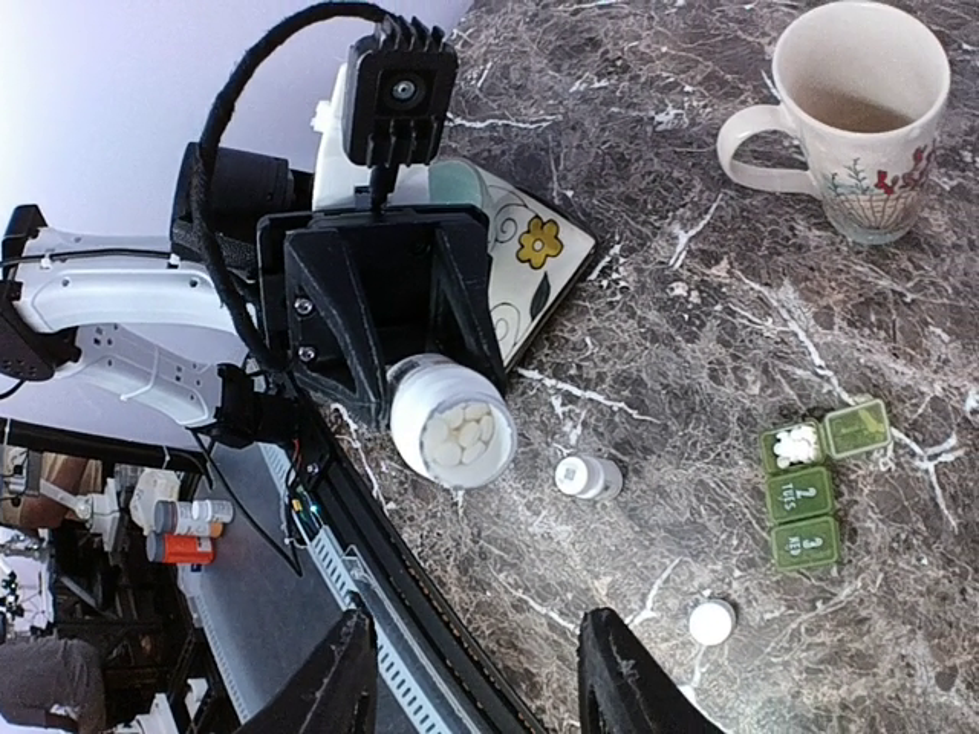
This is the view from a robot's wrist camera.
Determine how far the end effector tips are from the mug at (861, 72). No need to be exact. about 13 in
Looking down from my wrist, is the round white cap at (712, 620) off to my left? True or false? false
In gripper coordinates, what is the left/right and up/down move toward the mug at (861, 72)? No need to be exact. right by 8 in; up by 6 in
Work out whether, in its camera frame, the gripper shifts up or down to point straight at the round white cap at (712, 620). down
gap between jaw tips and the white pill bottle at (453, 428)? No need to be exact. about 2 in
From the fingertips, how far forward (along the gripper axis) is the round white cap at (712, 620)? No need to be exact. about 5 in
